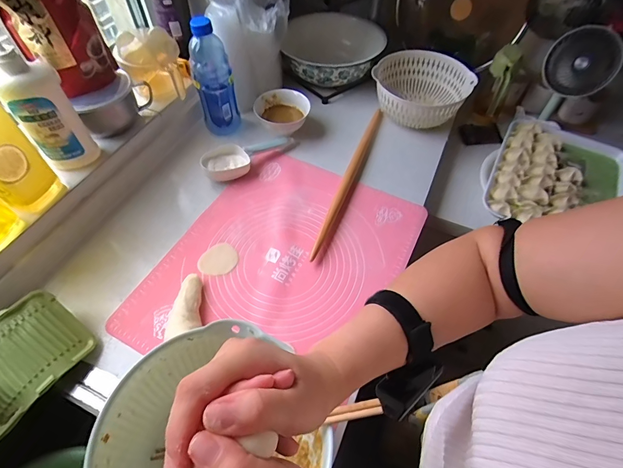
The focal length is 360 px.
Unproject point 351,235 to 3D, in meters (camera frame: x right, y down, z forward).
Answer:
(0.079, 0.003, 0.695)

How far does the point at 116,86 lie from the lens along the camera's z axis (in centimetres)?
71.7

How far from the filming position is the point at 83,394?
51.6 centimetres

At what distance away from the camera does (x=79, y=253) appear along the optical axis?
0.648m

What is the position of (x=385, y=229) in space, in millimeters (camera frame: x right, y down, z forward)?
(145, -9, 702)

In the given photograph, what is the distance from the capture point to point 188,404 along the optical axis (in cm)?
20.1

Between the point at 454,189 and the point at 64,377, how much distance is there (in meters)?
1.010

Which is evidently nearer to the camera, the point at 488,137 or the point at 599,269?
the point at 599,269

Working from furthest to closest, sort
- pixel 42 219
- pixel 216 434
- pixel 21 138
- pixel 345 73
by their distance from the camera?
1. pixel 345 73
2. pixel 42 219
3. pixel 21 138
4. pixel 216 434

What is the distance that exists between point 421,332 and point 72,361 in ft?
1.663

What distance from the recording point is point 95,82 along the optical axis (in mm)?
671

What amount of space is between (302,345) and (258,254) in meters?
0.192

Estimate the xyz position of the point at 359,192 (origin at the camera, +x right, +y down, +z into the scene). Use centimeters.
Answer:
(10.1, -8.6, 74.8)

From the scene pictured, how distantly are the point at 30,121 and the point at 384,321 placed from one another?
642 mm

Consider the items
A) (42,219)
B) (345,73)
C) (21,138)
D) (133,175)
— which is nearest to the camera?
(21,138)

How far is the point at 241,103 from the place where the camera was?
0.927m

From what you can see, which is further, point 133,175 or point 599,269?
point 133,175

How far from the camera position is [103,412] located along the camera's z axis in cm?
39.4

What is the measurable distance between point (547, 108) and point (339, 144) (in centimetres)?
55.4

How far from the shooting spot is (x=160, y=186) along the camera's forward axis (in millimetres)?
811

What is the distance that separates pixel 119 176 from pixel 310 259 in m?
0.432

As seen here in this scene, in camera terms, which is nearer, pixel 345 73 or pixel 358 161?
pixel 358 161

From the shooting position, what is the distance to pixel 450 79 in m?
0.914
